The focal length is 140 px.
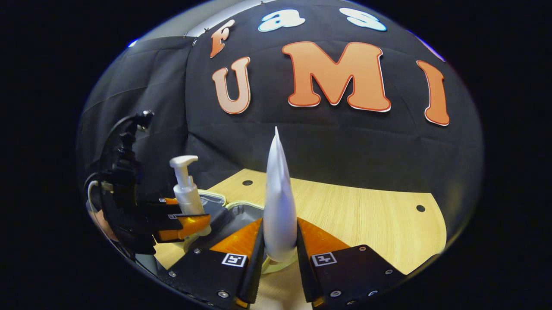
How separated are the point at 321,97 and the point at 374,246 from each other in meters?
0.567

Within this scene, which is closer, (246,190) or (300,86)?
(300,86)

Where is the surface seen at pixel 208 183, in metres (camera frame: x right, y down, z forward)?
(-0.417, 0.167, 0.754)

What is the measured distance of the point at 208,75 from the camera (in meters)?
0.576

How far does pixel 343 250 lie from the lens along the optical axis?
66mm

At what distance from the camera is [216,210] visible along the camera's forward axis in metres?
0.373

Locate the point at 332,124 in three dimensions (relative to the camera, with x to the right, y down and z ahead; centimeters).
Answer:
(19.5, -13.9, 44.7)

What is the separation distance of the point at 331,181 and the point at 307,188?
113 mm

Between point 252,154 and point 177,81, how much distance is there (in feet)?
2.636

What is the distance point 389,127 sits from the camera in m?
0.345

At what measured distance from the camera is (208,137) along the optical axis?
2.621 feet

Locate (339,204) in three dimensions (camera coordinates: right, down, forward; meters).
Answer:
(0.233, 0.196, 0.461)

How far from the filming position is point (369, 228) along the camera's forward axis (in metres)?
0.317

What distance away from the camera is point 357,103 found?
36.3 centimetres

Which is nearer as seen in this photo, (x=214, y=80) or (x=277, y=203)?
(x=277, y=203)

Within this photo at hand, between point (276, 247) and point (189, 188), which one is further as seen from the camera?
point (189, 188)

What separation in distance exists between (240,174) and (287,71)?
0.629 meters

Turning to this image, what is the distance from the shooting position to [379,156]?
1.361 feet

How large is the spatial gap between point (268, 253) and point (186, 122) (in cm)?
102.3

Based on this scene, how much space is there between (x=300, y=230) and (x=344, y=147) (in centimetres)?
44.2

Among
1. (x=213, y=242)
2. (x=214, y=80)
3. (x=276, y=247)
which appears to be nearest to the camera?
(x=276, y=247)

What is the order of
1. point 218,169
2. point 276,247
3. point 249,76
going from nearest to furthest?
1. point 276,247
2. point 249,76
3. point 218,169

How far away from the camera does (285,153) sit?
1.997 feet
